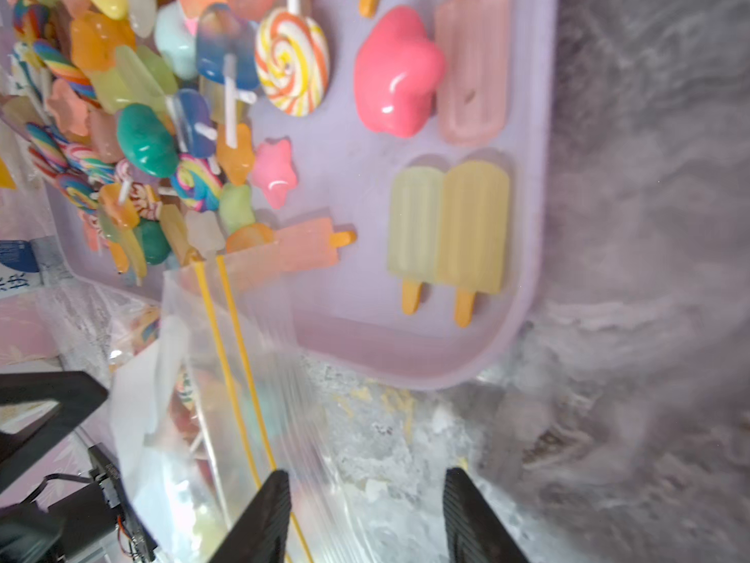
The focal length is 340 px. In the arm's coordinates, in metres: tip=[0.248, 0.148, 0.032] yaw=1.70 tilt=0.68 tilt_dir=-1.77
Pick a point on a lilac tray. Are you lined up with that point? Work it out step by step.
Lilac tray: at (353, 326)
Where the gripper would land if lowered straight down: (411, 439)
Gap right in the picture ≈ -0.021 m
Gap up in the picture ≈ 0.034 m
Picture right, in the arm's axes = (cos(yaw), sin(yaw)) = (cos(1.70), sin(1.70)) = (-0.129, 0.992)
Picture up, in the arm's axes = (-sin(yaw), cos(yaw)) = (-0.992, -0.129)
Move = gap right · picture right + gap up · picture up = -0.021 · (-0.129, 0.992) + 0.034 · (-0.992, -0.129) = (-0.031, -0.025) m
New position = tip + move = (0.248, 0.148) + (-0.031, -0.025) = (0.217, 0.123) m
Distance to move = √((-0.031)² + (-0.025)²) = 0.040 m
Lined up (within 0.02 m)? 0.040 ≥ 0.02, so no
